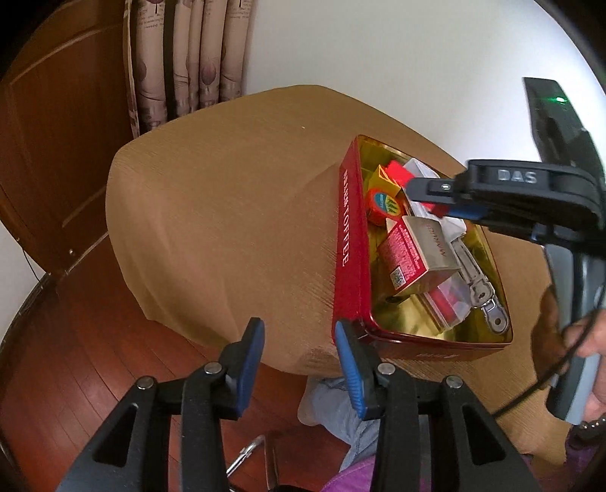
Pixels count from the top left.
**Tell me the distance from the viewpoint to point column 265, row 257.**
19.8 centimetres

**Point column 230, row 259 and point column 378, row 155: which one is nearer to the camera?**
Point column 230, row 259

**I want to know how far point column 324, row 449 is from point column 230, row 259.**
70.6 centimetres

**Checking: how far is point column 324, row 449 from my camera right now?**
55.3 centimetres

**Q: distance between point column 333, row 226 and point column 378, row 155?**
12.1 centimetres

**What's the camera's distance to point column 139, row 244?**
26.5 centimetres

